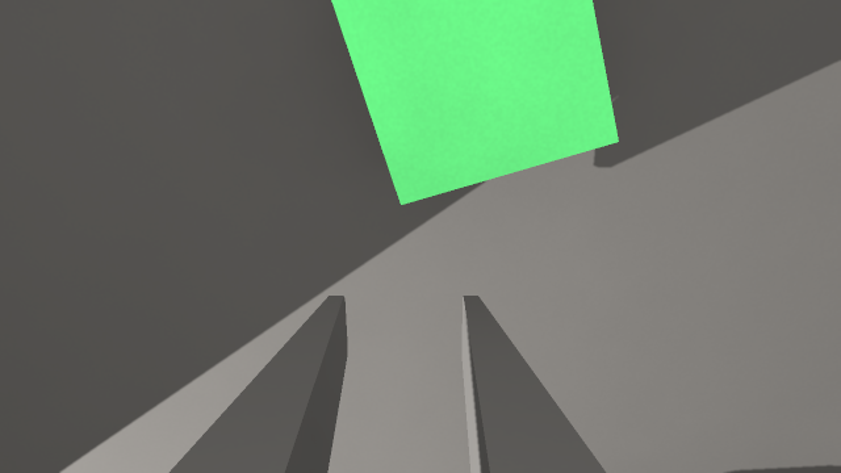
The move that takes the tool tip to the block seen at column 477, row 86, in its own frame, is 0.5 inches right, 1.4 inches up and 0.6 inches forward.
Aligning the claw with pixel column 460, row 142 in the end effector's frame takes 0.4 inches right and 1.0 inches up.
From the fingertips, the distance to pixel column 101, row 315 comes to 3.1 inches.
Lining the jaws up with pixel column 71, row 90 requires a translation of 2.6 inches left and 1.3 inches up.
